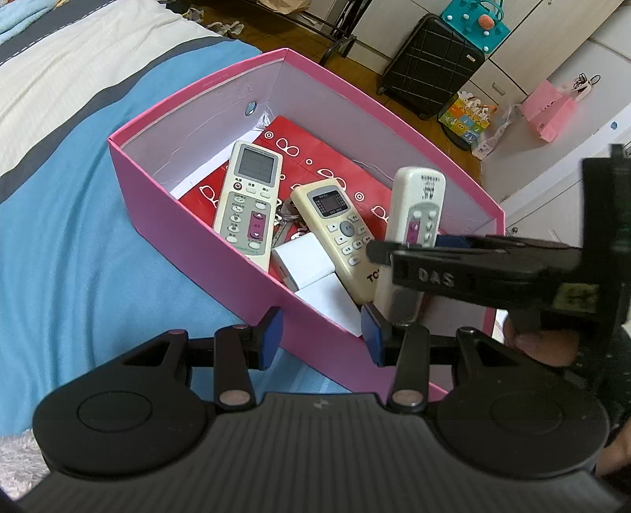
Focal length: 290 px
The spot at [263, 141] is less than 0.4 m from camera, true? -> Yes.
What distance is the spot at [178, 230] from the camera at? (in m) Tell me briefly. -> The spot at [178, 230] sits about 0.160 m away.
Distance from camera: which is greater, the spot at [194, 80] or the spot at [116, 157]? Tell me briefly. -> That's the spot at [194, 80].
